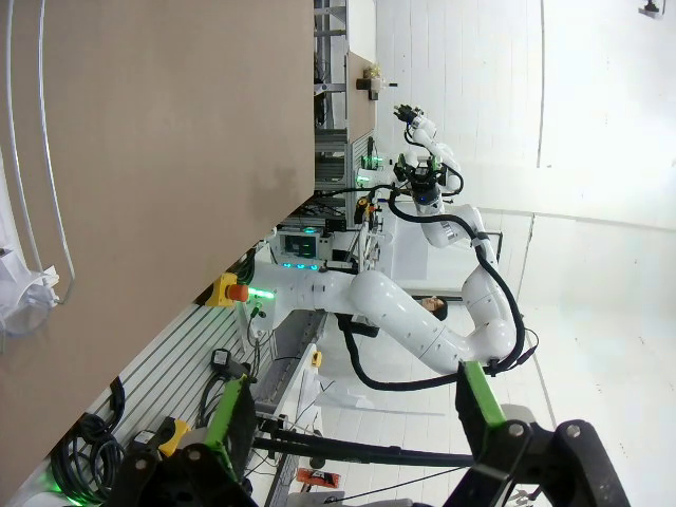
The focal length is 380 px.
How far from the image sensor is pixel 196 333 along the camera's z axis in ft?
2.622

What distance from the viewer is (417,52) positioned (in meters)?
3.992

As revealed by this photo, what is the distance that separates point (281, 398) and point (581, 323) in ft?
15.482

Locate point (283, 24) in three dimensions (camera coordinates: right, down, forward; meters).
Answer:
(-0.137, -0.545, 0.711)

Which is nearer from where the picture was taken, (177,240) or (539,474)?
(539,474)

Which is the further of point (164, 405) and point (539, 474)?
point (164, 405)

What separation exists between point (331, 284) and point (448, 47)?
4169mm

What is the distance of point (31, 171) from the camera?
24.0cm

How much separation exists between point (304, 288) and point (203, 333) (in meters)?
0.282

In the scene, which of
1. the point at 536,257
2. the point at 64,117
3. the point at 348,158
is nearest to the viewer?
the point at 64,117

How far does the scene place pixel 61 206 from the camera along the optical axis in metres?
0.284

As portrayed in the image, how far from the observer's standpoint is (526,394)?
3637 millimetres

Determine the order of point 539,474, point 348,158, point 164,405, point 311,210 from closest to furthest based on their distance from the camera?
point 539,474, point 164,405, point 348,158, point 311,210

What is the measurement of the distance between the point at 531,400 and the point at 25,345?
165.26 inches

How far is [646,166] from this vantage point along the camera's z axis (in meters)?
3.733

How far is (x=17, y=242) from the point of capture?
231mm

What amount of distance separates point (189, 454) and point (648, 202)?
5.635m

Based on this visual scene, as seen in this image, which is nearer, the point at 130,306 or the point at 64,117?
the point at 64,117

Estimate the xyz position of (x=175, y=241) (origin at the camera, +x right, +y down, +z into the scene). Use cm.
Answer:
(-23.1, -4.2, 48.2)

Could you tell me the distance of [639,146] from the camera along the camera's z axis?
367.7 centimetres

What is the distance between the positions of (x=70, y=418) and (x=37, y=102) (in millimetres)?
306

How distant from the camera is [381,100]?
4322 mm

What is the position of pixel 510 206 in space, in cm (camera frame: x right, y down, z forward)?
(206.2, -82.6, 443.4)
